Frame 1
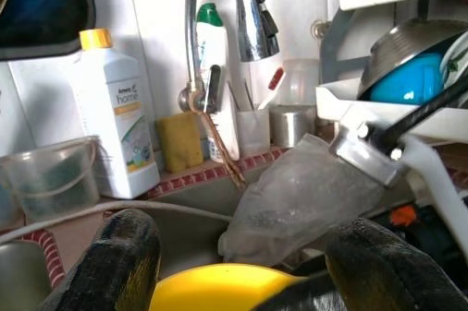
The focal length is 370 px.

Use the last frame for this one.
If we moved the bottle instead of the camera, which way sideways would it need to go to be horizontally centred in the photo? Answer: right
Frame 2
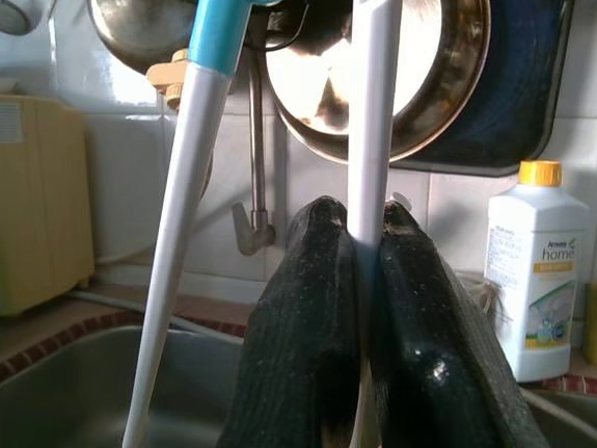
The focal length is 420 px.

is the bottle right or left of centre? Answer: right
